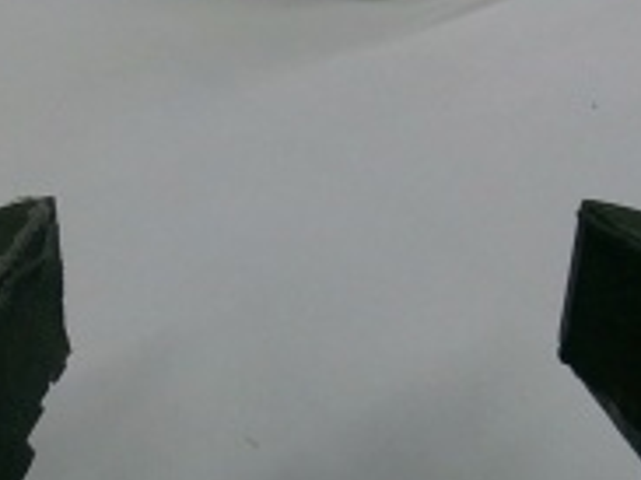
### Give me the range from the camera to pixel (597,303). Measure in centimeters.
9.7 cm

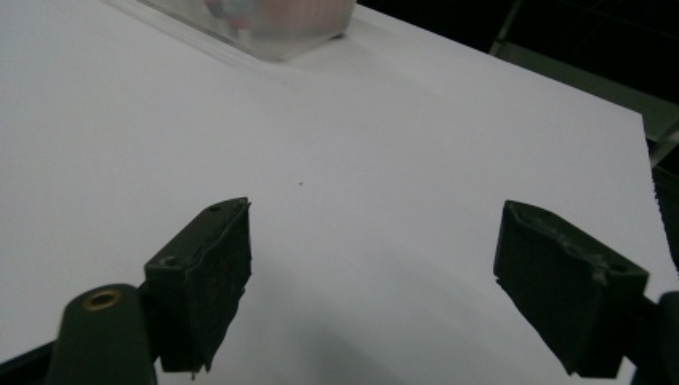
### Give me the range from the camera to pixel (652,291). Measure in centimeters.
18.1 cm

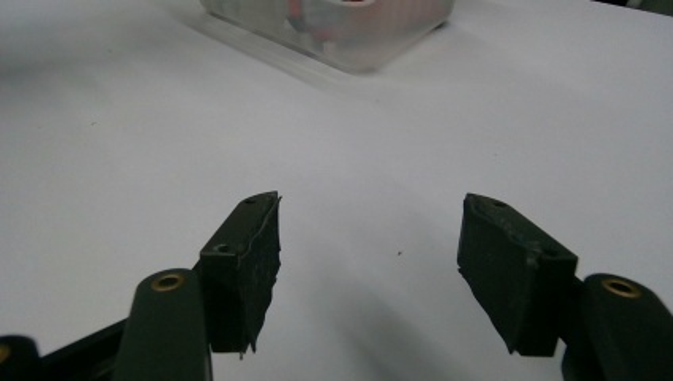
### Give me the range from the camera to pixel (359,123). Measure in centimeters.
21.4 cm

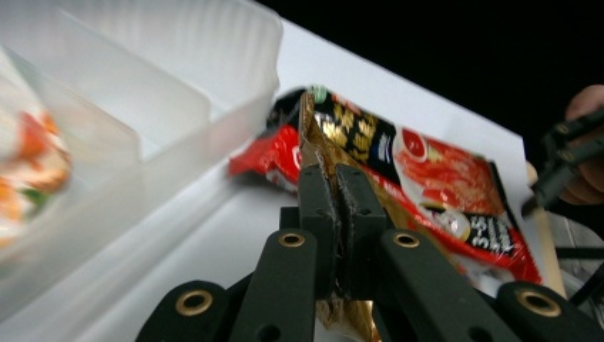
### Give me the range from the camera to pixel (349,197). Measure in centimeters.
8.8 cm

